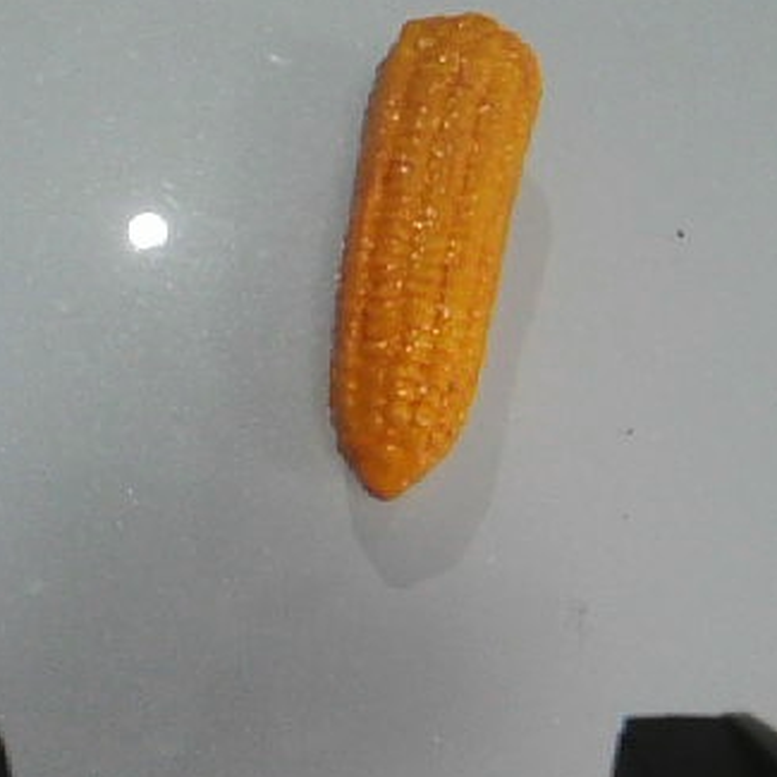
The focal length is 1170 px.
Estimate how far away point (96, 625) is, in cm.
30.9
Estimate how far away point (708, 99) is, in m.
0.360
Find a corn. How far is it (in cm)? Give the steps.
Position in the image: (460, 80)
Opposite edges: (369, 490), (472, 16)
Size in the image = sqrt((472 - 369)^2 + (490 - 16)^2) = 485 px
Real size ≈ 13.3 cm
Distance = focal length * real size / size in the image = 1170 * 13.3 / 485 = 32.1 cm
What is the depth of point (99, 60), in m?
0.369
